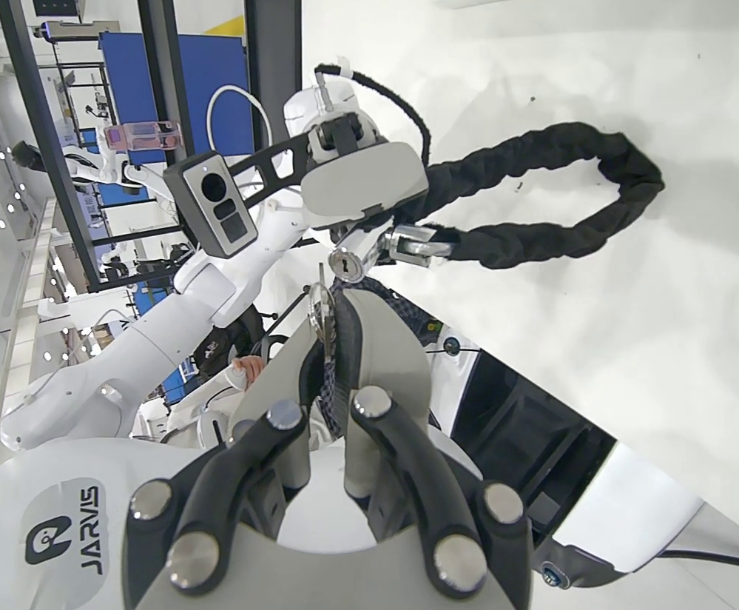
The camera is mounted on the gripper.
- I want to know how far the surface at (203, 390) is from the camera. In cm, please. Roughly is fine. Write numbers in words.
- one hundred two centimetres
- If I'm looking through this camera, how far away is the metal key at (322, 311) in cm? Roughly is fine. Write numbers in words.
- twelve centimetres
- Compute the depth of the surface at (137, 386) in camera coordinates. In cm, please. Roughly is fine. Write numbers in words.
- forty-two centimetres
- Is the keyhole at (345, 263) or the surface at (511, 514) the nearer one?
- the surface at (511, 514)
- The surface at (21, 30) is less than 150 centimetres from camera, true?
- yes
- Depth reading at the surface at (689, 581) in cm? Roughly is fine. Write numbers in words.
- ninety-two centimetres
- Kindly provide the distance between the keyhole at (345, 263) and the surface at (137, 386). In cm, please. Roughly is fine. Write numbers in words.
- forty-one centimetres
